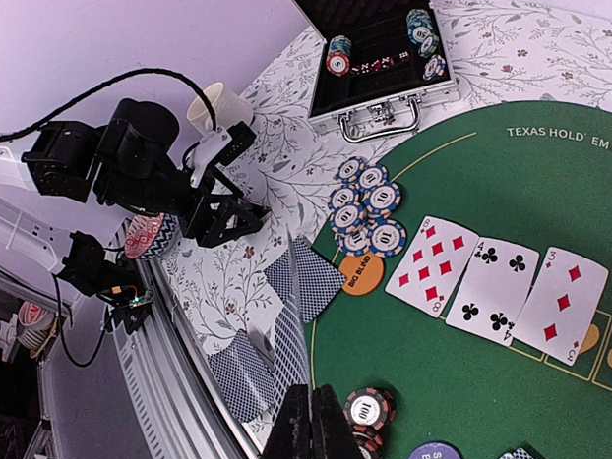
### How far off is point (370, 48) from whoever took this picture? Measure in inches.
19.3 inches

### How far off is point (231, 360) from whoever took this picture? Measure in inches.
13.6 inches

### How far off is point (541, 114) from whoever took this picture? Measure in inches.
11.3 inches

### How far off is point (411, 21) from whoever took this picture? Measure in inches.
16.3 inches

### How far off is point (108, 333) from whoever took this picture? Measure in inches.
21.3 inches

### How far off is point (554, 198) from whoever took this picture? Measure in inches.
9.8 inches

